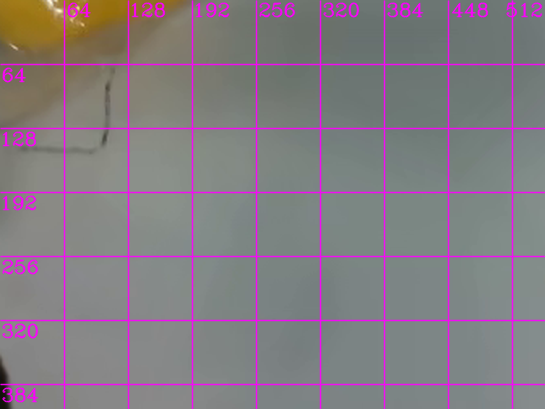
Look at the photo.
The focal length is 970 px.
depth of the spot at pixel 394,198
From the viewpoint of this photo, the spot at pixel 394,198 is 39.5 cm away.
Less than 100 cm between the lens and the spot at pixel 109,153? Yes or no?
Yes.
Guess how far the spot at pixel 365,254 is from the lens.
Relative to the camera, the spot at pixel 365,254 sits at a depth of 38.7 cm.
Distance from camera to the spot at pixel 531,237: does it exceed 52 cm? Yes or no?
No.
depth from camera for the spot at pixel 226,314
The camera's distance to the spot at pixel 226,314 comes out to 38.5 cm.
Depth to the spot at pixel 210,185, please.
From the viewpoint of this photo, the spot at pixel 210,185 is 40.8 cm away.
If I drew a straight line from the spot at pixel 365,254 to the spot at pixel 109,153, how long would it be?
A string stretched from the spot at pixel 365,254 to the spot at pixel 109,153 would measure 11.8 cm.
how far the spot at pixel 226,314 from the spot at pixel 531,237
The distance from the spot at pixel 226,314 to the spot at pixel 531,237 is 12.4 cm.
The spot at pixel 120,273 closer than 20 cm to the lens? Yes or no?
No.
